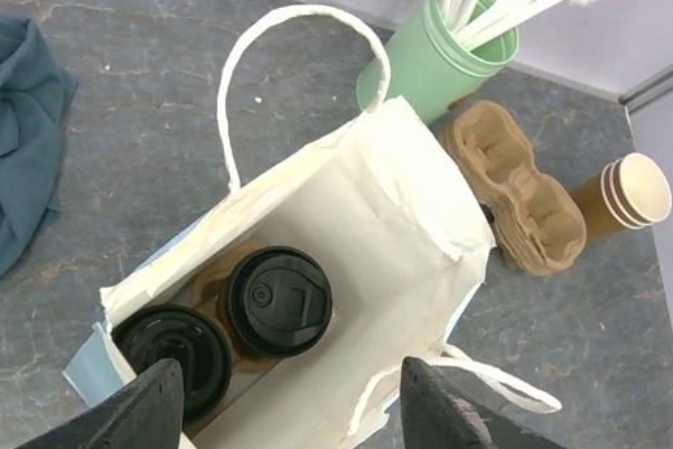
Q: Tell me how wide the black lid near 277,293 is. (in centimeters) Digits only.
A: 8.2
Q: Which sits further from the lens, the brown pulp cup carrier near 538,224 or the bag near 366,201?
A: brown pulp cup carrier
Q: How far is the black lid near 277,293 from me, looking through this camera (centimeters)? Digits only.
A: 43.5
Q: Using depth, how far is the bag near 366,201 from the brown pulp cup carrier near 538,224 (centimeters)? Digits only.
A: 38.8
